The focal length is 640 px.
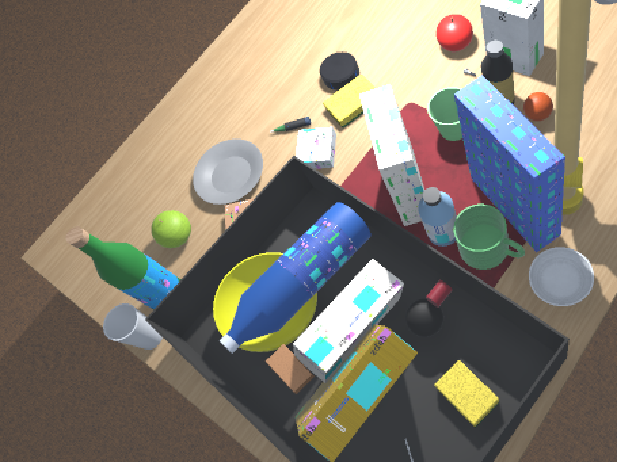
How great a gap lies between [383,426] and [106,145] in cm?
184.2

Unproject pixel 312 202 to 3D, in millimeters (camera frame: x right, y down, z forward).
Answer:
(9, -58, 1305)

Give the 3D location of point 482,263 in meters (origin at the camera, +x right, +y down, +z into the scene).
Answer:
(0.306, 0.058, 1.102)

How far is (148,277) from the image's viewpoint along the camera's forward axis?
1186 mm

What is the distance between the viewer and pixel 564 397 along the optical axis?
1.62 metres

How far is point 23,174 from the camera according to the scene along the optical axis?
2.62 m

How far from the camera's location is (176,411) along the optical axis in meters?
1.98

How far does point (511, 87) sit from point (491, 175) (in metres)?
0.24

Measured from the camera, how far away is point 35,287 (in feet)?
7.73

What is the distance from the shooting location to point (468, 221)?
1.14 metres

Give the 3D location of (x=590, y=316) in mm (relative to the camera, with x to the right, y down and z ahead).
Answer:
(475, 145, 1033)

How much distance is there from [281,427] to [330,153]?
1.768 ft

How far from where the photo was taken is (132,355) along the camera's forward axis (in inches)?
83.20

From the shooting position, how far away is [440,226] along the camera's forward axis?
1.10m

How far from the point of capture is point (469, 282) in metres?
1.05

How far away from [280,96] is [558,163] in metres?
0.74

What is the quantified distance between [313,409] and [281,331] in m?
0.23

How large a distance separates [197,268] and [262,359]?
0.670 feet
